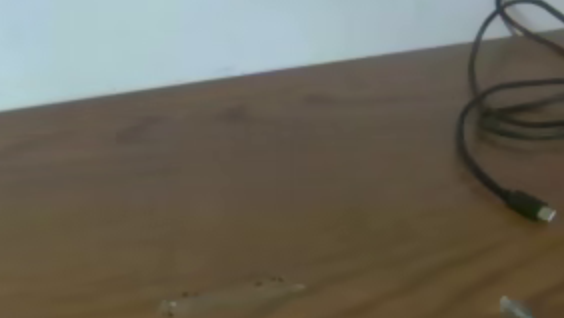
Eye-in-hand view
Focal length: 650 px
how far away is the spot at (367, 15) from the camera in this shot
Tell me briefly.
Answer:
63.8 cm from the camera.
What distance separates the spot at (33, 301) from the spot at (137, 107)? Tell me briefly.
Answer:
Roughly 25.9 cm in a straight line.
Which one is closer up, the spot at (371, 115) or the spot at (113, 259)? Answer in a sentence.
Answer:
The spot at (113, 259) is nearer the lens.
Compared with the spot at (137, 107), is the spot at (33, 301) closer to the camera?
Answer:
yes
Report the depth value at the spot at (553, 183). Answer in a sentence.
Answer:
The spot at (553, 183) sits about 45.7 cm away.
